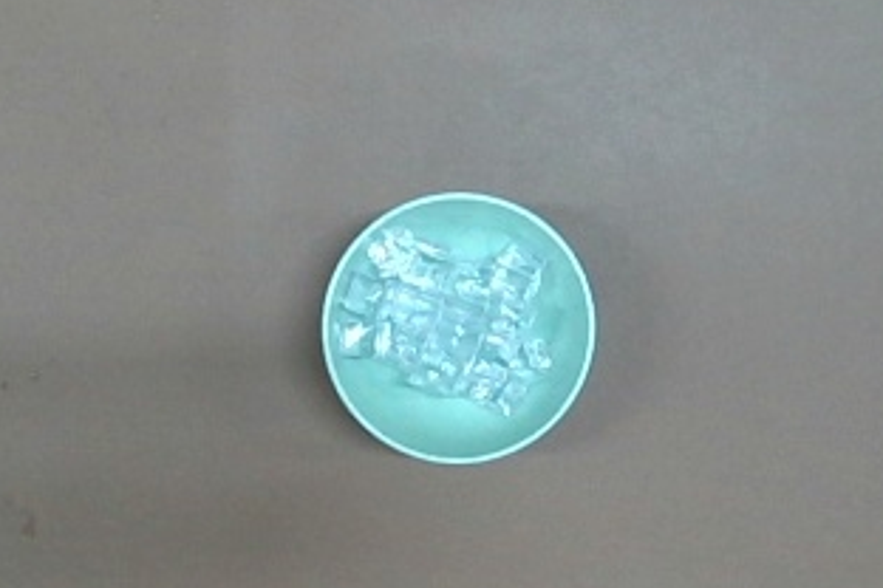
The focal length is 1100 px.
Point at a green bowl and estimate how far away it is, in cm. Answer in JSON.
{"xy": [448, 431], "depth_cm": 57.4}
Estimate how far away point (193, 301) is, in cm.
59.0
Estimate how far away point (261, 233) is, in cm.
58.5
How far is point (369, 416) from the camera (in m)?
0.559
